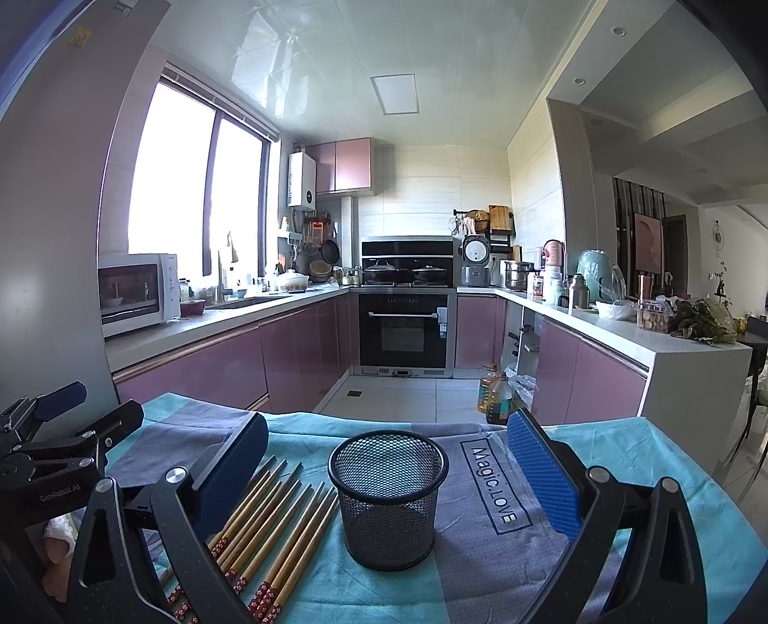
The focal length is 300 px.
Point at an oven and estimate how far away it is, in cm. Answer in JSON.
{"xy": [406, 326], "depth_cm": 247.2}
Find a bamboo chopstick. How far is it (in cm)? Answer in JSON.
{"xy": [310, 549], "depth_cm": 20.0}
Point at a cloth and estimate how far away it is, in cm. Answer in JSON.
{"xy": [484, 572], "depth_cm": 17.1}
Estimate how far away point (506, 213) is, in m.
2.58
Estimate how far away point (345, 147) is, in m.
2.44
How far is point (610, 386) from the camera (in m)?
0.64
